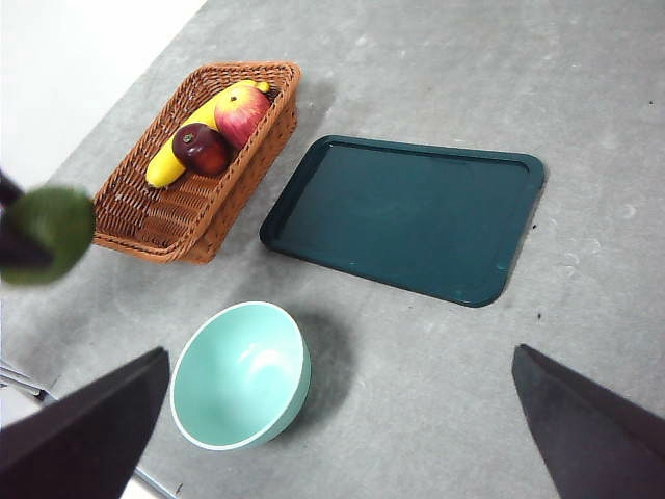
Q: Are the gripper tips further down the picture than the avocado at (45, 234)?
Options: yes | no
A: yes
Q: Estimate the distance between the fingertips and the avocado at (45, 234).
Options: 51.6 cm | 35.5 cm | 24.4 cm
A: 24.4 cm
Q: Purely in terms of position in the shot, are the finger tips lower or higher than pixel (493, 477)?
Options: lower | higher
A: higher
